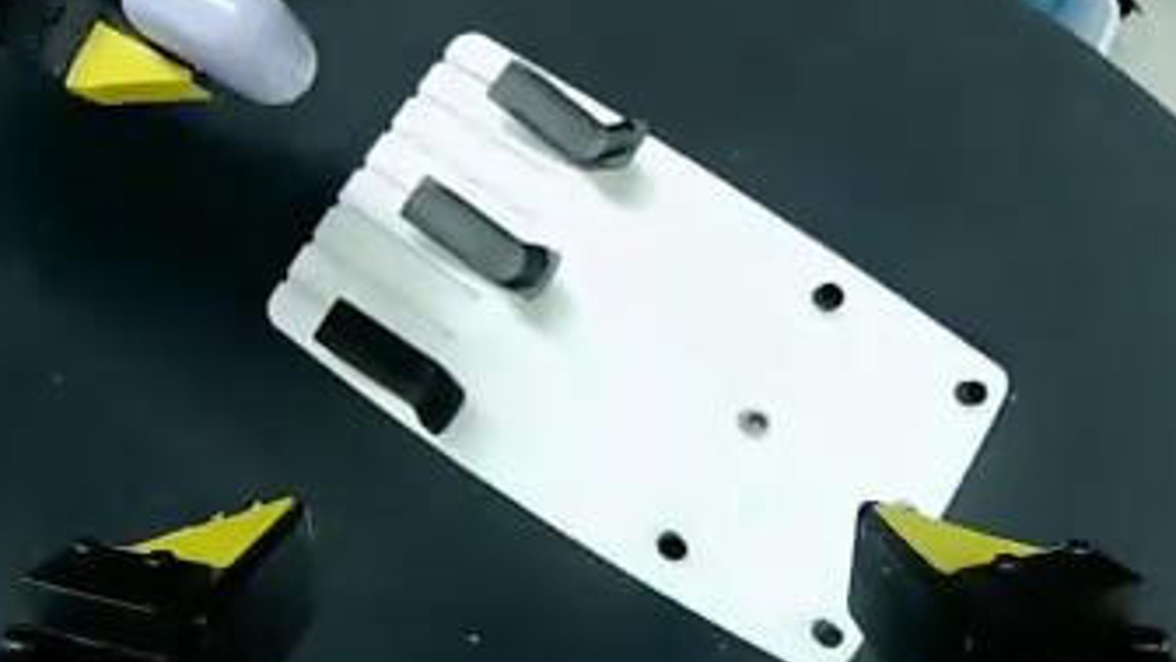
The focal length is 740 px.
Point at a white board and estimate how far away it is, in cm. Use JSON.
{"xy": [715, 387], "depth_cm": 29.6}
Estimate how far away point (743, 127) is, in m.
0.33
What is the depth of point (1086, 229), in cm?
31.5
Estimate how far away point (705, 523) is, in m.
0.28
